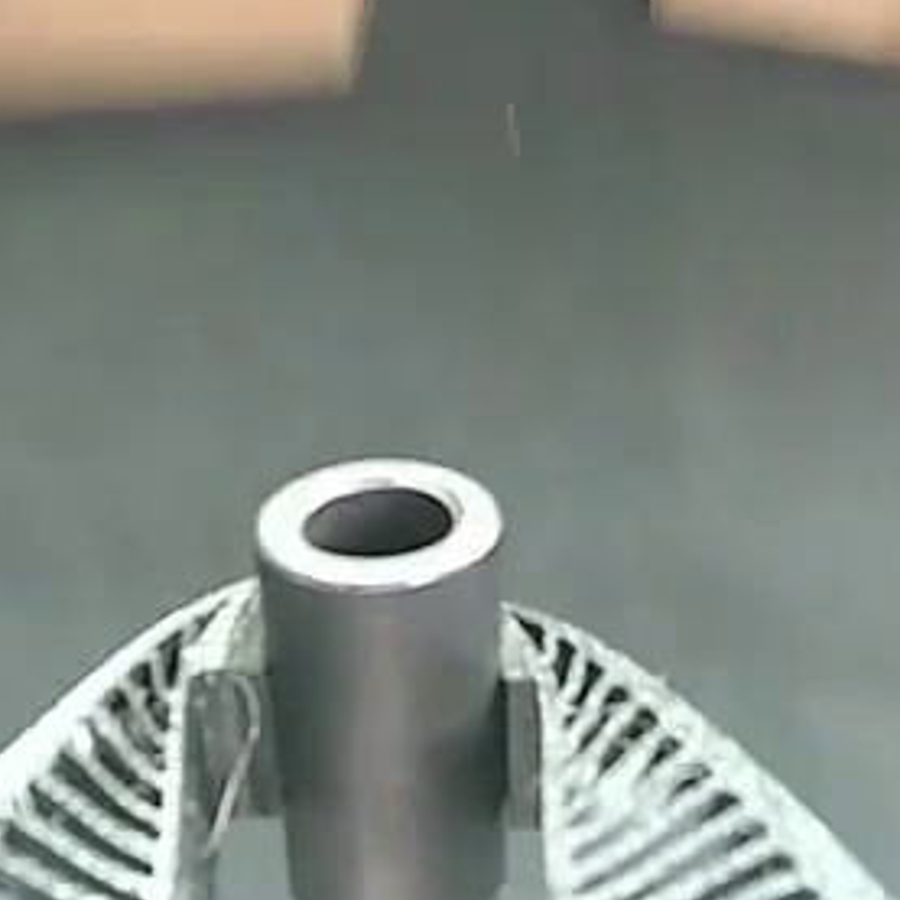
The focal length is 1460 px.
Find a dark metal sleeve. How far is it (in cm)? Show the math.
Pixel: (391, 661)
Edges: (270, 706), (500, 703)
Size in pixels = √((500 − 270)² + (706 − 703)²) = 230 px
Physical size ≈ 1.8 cm
Depth = focal length × physical size / size in pixels = 1460 × 1.8 / 230 = 11.4 cm
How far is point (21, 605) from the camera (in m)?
0.257
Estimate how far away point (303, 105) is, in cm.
33.6
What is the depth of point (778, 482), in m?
0.307
